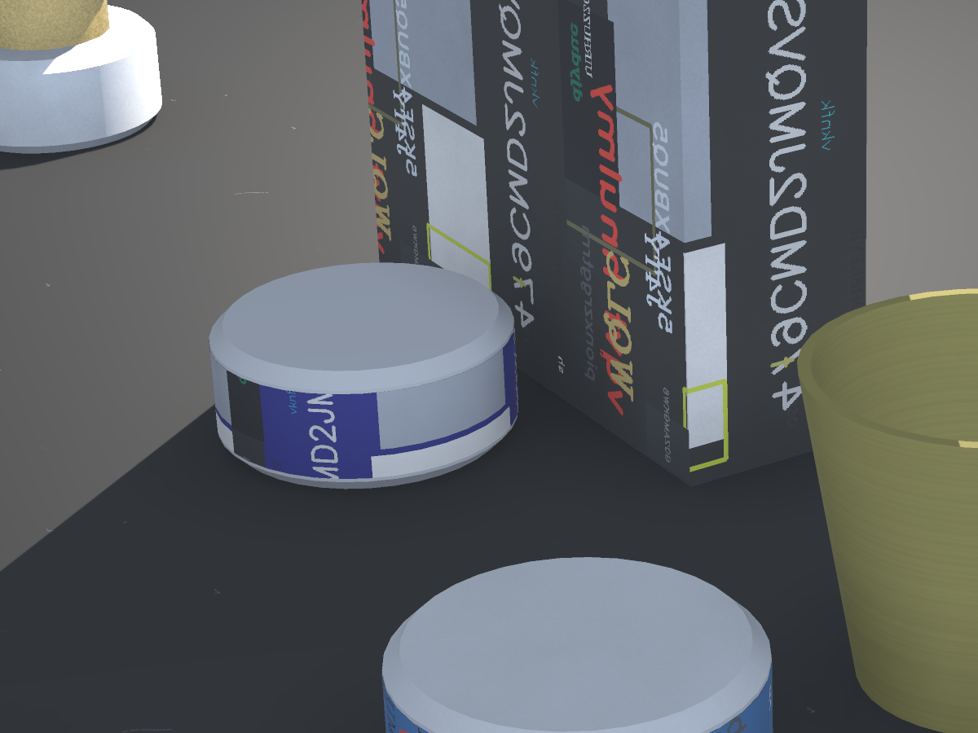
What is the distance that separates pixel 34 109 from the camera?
3.403 ft

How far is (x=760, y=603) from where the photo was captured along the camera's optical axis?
71.4cm

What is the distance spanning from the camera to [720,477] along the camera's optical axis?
77.8cm

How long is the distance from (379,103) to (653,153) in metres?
0.166

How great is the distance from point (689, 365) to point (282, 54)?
1.389 ft

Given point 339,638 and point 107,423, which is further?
point 107,423

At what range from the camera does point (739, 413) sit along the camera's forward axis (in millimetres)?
774

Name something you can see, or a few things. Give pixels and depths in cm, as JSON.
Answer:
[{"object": "can", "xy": [364, 375], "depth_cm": 76.9}]

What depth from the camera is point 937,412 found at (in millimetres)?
692

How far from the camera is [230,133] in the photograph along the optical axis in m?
1.057

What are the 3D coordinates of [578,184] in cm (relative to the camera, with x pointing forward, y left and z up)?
(79.0, -2.4, 5.0)

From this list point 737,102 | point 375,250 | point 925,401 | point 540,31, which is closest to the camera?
point 925,401

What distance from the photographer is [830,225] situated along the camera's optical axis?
0.767 m

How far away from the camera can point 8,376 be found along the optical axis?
2.837ft

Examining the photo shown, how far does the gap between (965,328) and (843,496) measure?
2.72 inches

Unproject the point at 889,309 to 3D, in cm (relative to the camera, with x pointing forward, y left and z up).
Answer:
(68.2, -9.4, 1.3)

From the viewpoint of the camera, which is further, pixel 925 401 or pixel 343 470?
pixel 343 470

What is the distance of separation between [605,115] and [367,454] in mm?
110
